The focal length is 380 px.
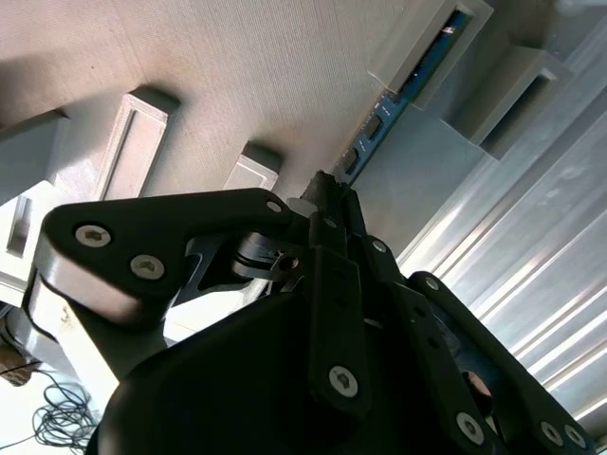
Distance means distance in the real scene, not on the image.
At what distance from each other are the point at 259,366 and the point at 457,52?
11.0 cm

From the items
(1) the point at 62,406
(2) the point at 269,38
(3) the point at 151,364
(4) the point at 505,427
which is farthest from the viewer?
(1) the point at 62,406

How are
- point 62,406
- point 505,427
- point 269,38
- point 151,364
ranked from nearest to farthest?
point 151,364, point 505,427, point 269,38, point 62,406

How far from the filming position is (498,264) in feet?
0.635

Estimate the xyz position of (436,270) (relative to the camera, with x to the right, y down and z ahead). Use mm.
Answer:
(70, 24, 196)

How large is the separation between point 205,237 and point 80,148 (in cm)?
10.3

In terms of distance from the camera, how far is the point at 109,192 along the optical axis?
0.526ft

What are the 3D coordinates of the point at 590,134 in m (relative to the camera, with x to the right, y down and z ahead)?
(0.123, -0.039, 0.159)

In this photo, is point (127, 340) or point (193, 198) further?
point (193, 198)

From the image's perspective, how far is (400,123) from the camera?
0.502 feet

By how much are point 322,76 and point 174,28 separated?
0.057 metres

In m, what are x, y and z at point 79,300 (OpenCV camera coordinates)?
(-0.044, 0.015, 0.073)

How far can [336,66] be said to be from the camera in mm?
142

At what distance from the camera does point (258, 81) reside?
145 mm

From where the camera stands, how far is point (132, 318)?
0.072 meters

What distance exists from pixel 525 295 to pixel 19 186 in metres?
0.247

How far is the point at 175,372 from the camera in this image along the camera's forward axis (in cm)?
6.2

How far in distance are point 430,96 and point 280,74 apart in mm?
56

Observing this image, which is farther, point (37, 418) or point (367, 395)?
point (37, 418)

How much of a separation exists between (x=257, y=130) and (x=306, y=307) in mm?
92

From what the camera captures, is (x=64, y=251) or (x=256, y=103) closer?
(x=64, y=251)

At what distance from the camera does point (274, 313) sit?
0.275 ft

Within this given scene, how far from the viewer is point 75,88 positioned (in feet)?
0.483
